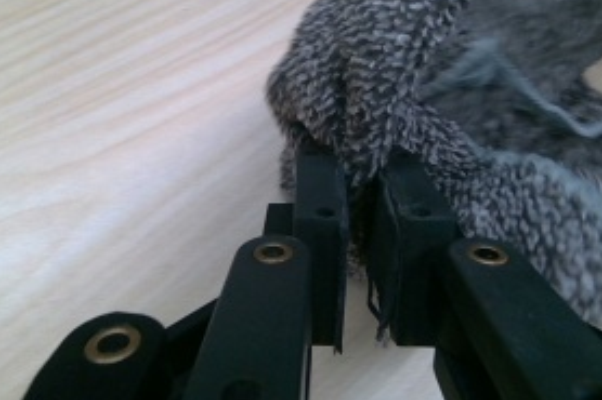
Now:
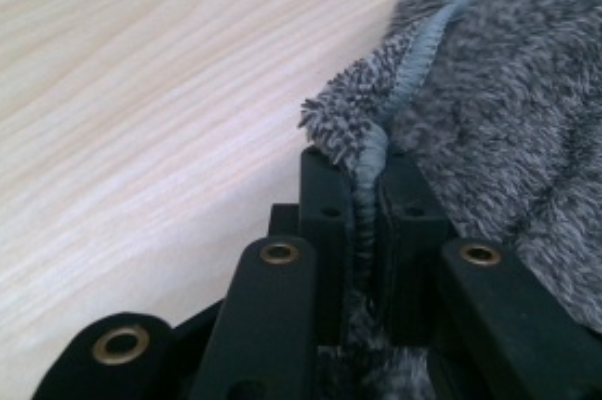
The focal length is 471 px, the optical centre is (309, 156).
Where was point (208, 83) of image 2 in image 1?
[64, 16]
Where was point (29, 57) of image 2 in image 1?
out of view
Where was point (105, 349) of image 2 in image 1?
on the gripper
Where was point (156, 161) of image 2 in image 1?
out of view
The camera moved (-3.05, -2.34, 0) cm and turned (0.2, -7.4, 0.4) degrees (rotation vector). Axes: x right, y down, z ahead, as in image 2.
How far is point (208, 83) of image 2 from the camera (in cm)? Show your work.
Same point in image 1: (64, 16)
Lens distortion: small
Without the rotation = (64, 16) rotated by (-0.2, 7.4, -0.4) degrees = (136, 27)
Disparity in x = 136 - 208 = -72 px
Pixels from centre = 136 - 309 = -173 px
Depth = (focal length * move right - pixels from centre * move ahead) / disparity = (471 * (-3.05) - (-173) * 0) / (-72) = (-1436.55 - 0) / (-72) = -1436.55 / (-72) = 20.0 cm
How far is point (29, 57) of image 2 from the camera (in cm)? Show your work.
Same point in image 1: out of view, so can't triangulate
Depth by eye ≈ 19.5 cm
